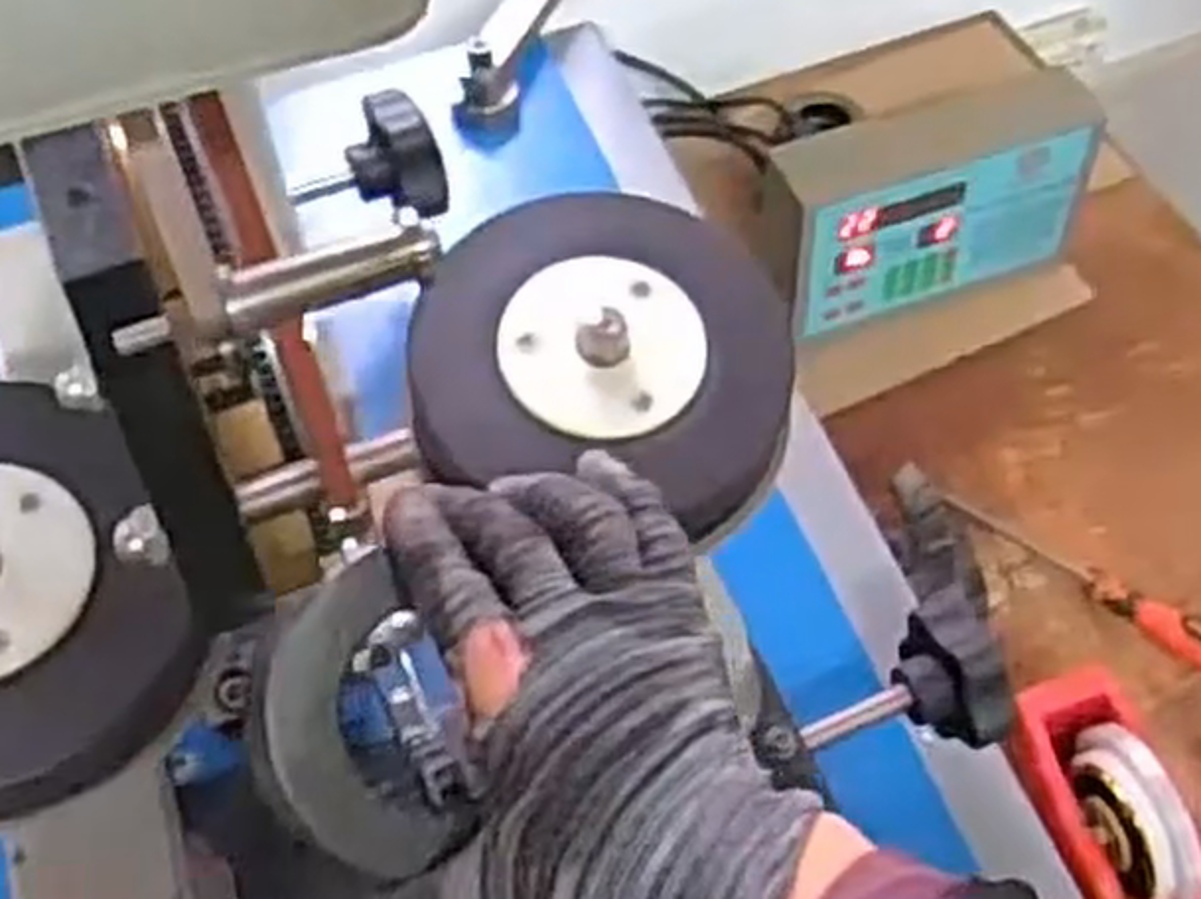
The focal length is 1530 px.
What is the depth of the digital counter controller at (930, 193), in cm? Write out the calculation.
Edge pixels: (758, 241), (1103, 123)
Real size ≈ 25.3 cm
Size in pixels = √((1103 − 758)² + (241 − 123)²) = 365 px
Distance = focal length × real size / size in pixels = 1530 × 25.3 / 365 = 106.1 cm
